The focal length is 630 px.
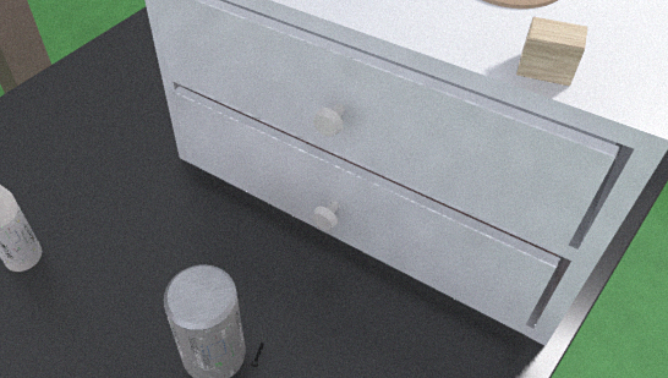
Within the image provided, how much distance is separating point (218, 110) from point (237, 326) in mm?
237

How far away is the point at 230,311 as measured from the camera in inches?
21.99

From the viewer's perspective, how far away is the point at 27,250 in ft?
2.272

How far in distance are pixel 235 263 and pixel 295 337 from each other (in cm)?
11.4

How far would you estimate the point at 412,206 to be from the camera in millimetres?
621

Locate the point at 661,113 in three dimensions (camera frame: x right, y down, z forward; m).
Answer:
(0.225, -0.053, 0.466)

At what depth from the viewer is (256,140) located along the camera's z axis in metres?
0.684

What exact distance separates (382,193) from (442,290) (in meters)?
0.136

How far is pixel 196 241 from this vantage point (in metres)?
0.745

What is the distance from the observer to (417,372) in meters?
0.658

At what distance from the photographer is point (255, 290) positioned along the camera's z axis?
2.321 feet

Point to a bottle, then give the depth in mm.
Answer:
(1, 220), 639 mm

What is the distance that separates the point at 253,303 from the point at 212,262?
0.074m

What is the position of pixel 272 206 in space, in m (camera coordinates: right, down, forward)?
(-0.077, 0.021, 0.783)

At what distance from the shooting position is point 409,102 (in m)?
0.530

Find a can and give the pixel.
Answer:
[206, 322]
